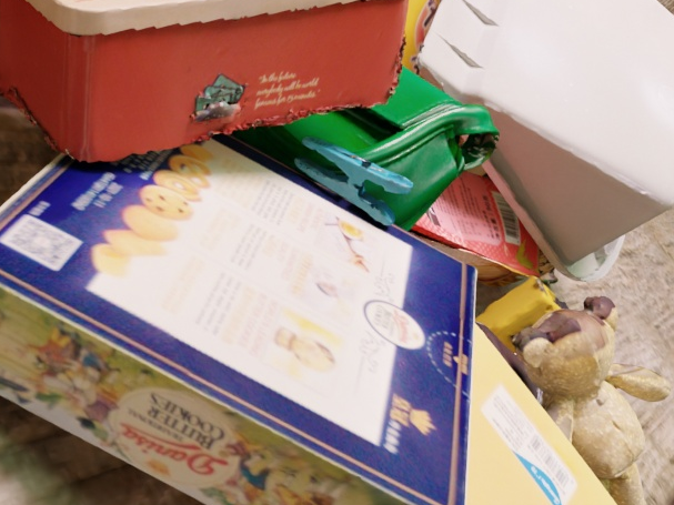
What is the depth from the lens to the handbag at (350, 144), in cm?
54.8
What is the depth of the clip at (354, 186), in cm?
46.6
